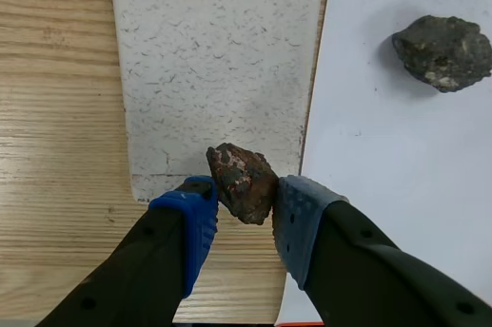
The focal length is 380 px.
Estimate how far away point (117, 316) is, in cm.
7.3
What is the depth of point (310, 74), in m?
0.119
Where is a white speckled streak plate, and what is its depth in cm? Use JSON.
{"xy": [210, 66], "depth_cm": 11.7}
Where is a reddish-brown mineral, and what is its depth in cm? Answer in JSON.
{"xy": [241, 182], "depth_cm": 12.7}
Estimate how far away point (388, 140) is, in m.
0.140
